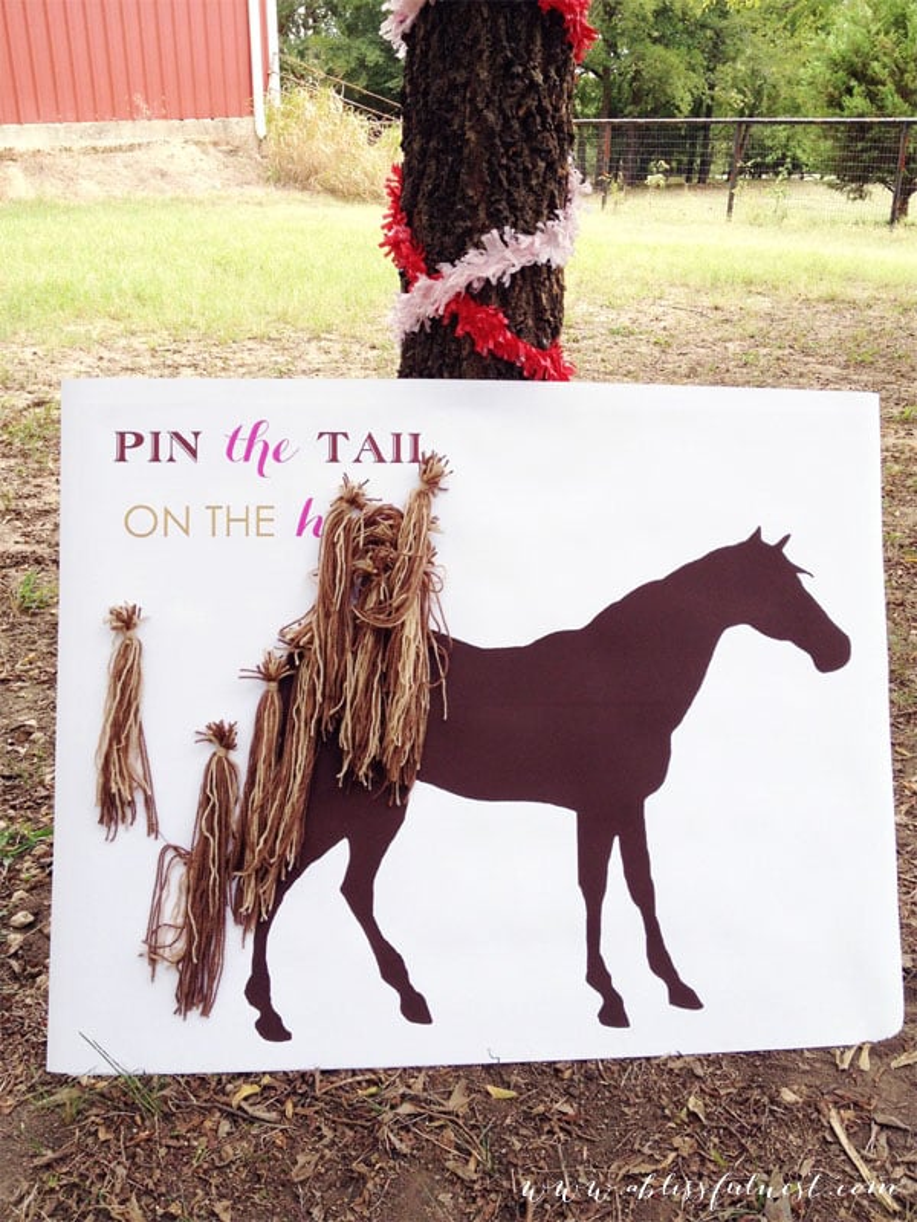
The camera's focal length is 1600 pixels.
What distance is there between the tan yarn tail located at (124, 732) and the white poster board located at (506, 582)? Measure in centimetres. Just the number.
47
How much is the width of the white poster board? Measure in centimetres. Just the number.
98
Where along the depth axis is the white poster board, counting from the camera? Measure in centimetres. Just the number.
188
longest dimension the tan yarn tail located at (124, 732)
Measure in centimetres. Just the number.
27
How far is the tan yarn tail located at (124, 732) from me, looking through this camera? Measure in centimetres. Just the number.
184
